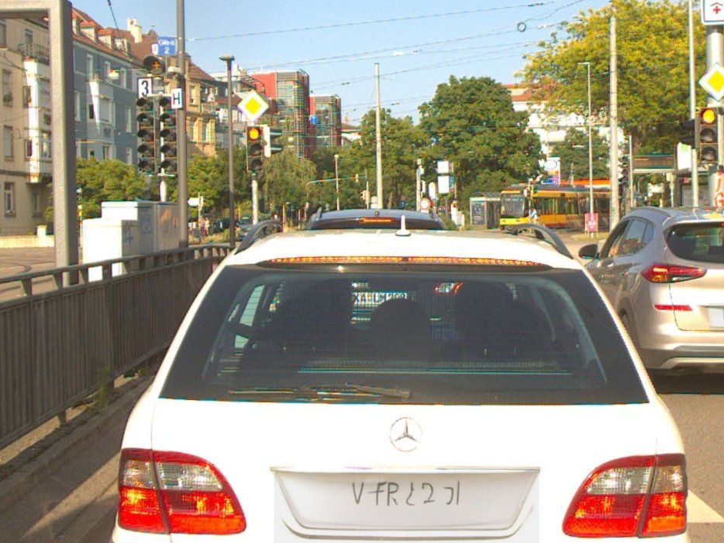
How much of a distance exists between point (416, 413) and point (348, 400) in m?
0.19

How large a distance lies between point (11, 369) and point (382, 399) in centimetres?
386

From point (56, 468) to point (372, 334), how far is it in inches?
156

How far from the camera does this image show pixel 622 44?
67.0 m

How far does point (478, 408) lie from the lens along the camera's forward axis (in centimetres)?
332

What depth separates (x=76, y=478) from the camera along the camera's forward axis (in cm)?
691

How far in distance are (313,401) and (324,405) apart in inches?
1.3

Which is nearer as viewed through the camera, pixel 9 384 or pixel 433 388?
pixel 433 388

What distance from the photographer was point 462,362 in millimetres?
3604

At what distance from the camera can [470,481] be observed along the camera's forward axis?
131 inches

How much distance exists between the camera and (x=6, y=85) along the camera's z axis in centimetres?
7930

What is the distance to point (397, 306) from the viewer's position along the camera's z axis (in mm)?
3519

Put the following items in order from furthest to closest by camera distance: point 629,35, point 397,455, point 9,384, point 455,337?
point 629,35
point 9,384
point 455,337
point 397,455

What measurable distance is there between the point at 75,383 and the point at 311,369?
200 inches

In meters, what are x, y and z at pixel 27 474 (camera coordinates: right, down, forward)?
(-1.72, 0.99, 6.52)

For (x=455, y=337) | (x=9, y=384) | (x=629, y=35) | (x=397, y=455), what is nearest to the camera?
(x=397, y=455)

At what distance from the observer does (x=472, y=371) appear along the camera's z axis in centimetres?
340

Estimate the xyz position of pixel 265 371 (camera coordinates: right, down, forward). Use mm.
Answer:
(-267, 266, 3492)

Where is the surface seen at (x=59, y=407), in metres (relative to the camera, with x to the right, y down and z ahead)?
(-1.84, 0.79, 7.68)

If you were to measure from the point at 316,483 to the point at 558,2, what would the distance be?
91.8 feet

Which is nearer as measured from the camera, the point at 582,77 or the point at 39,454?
the point at 39,454

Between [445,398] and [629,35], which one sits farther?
[629,35]

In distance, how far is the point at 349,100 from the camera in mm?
54584
